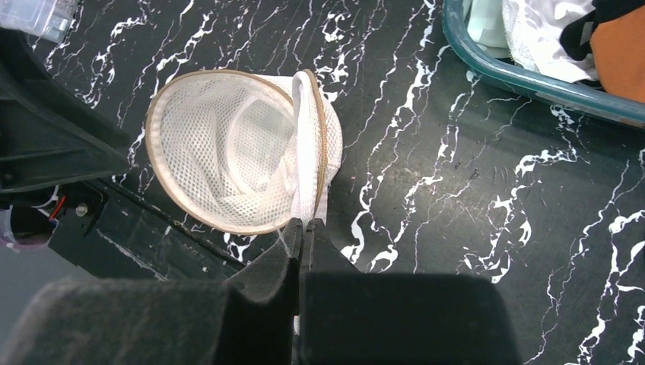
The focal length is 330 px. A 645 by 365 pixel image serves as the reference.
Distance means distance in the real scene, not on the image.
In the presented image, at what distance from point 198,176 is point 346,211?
17.5 centimetres

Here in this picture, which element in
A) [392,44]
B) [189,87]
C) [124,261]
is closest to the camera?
[189,87]

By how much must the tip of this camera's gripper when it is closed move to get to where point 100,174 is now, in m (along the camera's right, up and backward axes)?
(-0.166, 0.026, -0.106)

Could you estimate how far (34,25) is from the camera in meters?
0.493

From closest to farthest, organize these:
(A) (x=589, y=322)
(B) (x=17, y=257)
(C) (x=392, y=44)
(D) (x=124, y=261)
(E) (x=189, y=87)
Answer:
(E) (x=189, y=87)
(A) (x=589, y=322)
(C) (x=392, y=44)
(D) (x=124, y=261)
(B) (x=17, y=257)

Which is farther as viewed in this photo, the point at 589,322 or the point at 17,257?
the point at 17,257

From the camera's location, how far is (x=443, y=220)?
379 mm

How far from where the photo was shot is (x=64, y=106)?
28.5 centimetres

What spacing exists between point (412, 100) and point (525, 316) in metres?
0.272

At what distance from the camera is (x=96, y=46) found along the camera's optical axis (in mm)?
513

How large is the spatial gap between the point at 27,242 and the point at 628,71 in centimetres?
78.6

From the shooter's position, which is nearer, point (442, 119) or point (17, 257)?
point (442, 119)

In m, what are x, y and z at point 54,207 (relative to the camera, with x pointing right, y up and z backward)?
(-0.400, -0.033, -0.485)

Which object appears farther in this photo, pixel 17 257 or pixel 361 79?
pixel 17 257

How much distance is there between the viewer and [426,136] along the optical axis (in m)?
0.393

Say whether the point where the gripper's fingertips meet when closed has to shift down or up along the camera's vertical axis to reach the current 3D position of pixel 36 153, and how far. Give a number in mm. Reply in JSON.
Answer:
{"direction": "up", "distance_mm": 40}

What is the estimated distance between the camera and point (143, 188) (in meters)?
0.467

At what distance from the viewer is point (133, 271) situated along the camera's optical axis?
0.454 meters

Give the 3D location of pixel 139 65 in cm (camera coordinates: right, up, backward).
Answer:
(-27.6, 18.1, -49.2)

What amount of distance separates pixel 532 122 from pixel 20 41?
497mm

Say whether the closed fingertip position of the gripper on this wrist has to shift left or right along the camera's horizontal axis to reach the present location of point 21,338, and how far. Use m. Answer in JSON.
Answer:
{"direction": "left", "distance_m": 0.020}

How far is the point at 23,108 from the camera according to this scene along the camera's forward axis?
0.712 feet

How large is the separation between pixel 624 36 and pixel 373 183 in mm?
266

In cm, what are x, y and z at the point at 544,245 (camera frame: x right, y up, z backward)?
(24.1, -6.4, -35.4)

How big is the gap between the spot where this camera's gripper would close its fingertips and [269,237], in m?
0.281

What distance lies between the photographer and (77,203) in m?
0.485

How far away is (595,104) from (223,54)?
43.4cm
